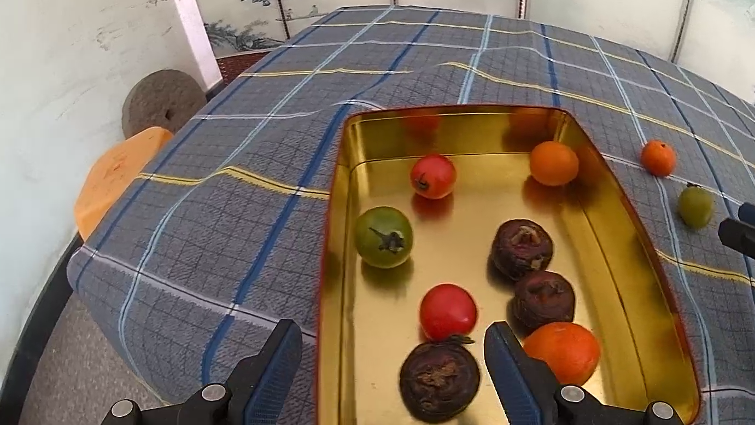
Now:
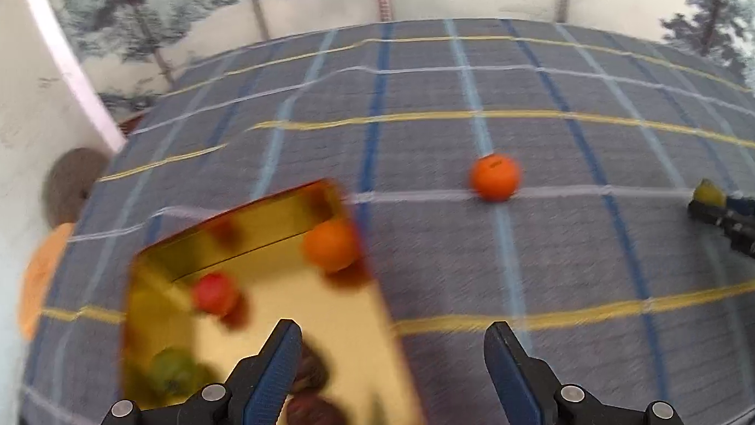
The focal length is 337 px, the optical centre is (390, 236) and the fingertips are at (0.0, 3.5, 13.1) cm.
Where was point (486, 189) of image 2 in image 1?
[655, 163]
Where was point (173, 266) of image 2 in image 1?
[369, 147]
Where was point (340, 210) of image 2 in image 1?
[565, 138]
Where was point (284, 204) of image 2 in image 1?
[510, 119]
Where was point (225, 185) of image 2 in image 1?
[420, 99]
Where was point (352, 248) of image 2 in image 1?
[576, 169]
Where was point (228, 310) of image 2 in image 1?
[445, 194]
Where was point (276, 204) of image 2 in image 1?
[505, 116]
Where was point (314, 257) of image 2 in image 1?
[537, 170]
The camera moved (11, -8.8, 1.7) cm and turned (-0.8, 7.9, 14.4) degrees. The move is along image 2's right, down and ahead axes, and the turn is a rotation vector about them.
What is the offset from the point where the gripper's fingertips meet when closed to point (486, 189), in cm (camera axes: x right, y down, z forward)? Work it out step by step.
In image 1: (655, 163)
Lens distortion: too large to triangulate
Depth ~ 24.2 cm
Right of the camera ~ 7.1 cm
Down from the camera ~ -3.5 cm
From the fingertips = (right, down, depth) - fingertips = (7.1, -3.5, 24.2) - (0.0, 3.5, 13.1) = (7.1, -7.0, 11.1) cm
Between the fingers? no
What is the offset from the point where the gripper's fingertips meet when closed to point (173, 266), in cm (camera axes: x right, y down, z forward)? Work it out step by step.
In image 1: (369, 147)
Lens distortion: too large to triangulate
Depth ~ 22.6 cm
Right of the camera ~ -17.3 cm
Down from the camera ~ 2.4 cm
From the fingertips = (right, down, depth) - fingertips = (-17.3, 2.4, 22.6) - (0.0, 3.5, 13.1) = (-17.3, -1.1, 9.5) cm
Between the fingers? no
